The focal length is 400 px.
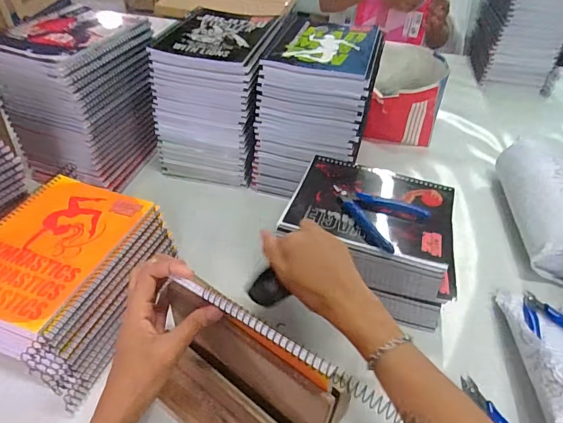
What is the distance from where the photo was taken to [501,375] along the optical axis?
18.67 inches

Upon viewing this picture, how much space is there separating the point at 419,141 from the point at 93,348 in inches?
25.90

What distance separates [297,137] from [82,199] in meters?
0.308

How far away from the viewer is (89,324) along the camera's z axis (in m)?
0.431

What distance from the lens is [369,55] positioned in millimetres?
571

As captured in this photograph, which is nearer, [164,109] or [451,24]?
[164,109]

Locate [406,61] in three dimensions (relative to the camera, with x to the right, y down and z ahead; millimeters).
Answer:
(277, -330, 891)

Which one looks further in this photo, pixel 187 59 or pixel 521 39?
pixel 521 39

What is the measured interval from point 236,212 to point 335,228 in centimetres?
22.5

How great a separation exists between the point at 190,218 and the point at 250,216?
3.74 inches

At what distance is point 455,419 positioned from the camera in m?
0.303

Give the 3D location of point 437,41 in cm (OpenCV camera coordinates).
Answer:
(46.5, -50.5, 120.2)

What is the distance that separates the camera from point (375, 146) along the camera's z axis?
32.45 inches

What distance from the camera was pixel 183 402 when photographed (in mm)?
431

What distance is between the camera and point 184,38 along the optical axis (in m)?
0.606

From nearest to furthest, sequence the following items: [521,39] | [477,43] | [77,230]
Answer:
[77,230] < [521,39] < [477,43]

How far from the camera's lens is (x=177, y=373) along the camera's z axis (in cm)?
45.3

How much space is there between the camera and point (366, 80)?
0.541m

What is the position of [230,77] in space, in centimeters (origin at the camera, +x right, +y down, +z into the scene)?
(-7.1, -18.8, 56.5)

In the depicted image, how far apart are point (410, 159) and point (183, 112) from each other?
443 mm

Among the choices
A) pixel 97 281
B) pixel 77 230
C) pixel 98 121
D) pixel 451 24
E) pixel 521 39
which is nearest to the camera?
pixel 97 281

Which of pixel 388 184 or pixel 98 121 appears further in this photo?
pixel 98 121

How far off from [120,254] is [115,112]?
0.920 feet
